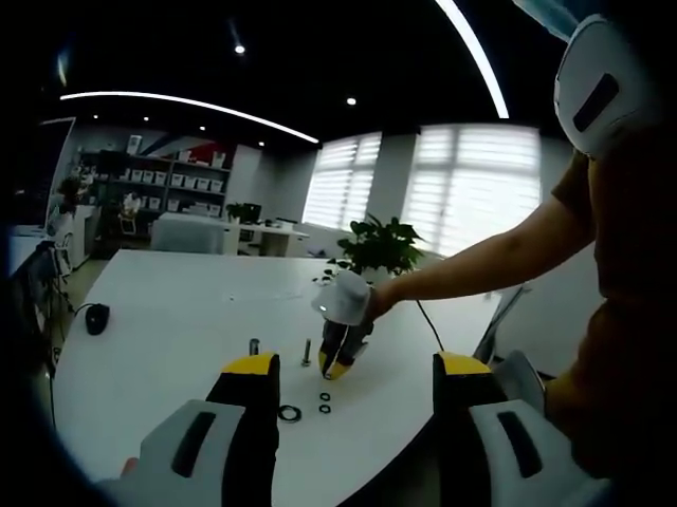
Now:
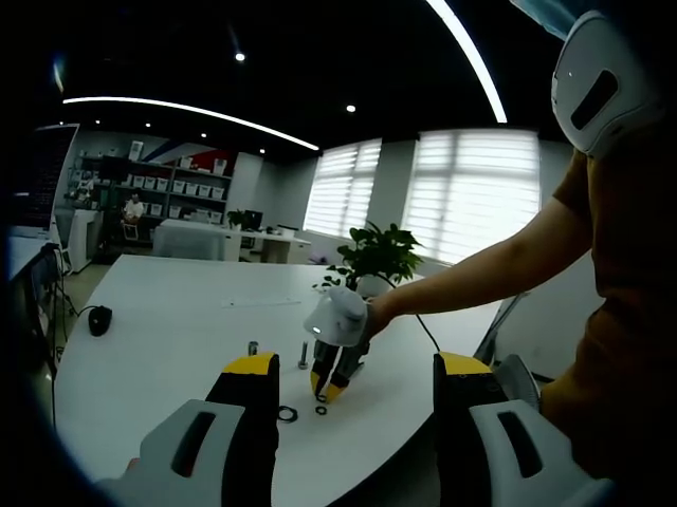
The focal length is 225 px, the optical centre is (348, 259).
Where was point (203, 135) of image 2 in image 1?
[202, 128]
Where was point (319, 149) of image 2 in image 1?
[319, 142]
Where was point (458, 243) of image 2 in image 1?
[458, 238]
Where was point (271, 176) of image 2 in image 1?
[270, 169]
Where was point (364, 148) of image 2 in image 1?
[364, 141]
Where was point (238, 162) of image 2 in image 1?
[237, 154]
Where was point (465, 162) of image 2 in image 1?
[466, 156]
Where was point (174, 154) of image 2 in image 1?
[172, 148]
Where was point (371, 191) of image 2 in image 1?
[371, 184]
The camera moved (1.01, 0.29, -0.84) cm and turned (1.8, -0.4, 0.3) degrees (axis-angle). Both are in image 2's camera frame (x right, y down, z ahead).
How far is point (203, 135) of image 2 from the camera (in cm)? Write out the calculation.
Match in image 1: (202, 128)
Lens distortion: too large to triangulate
Estimated depth ≈ 344.3 cm
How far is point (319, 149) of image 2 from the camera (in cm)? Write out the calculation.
Match in image 1: (319, 142)
Lens distortion: too large to triangulate
Estimated depth ≈ 435.0 cm
